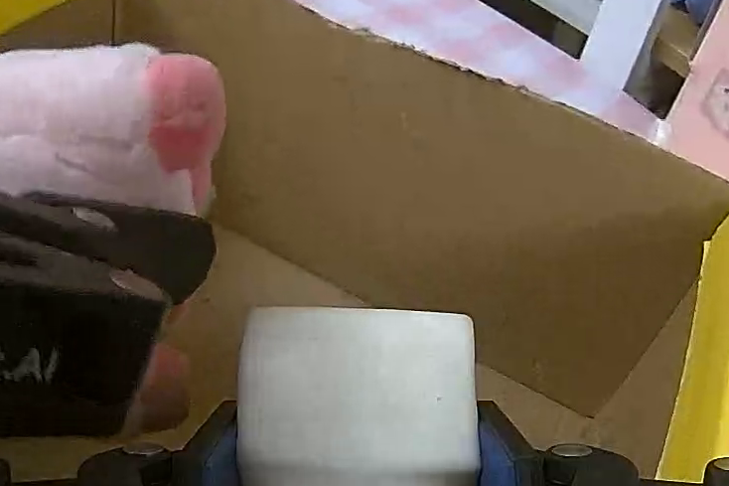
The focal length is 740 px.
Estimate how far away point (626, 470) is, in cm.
8.8
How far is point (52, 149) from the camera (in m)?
0.121
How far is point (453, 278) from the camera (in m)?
0.259
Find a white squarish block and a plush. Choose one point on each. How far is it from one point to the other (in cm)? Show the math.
White squarish block: at (361, 396), depth ≈ 11.8 cm
Plush: at (63, 127), depth ≈ 12.1 cm
Offset across the image ≈ 6.8 cm
Depth offset = 12.1 - 11.8 = 0.3 cm
Straight-line distance = sqrt(offset across the image^2 + depth offset^2) = sqrt(6.8^2 + 0.3^2) = 6.8 cm
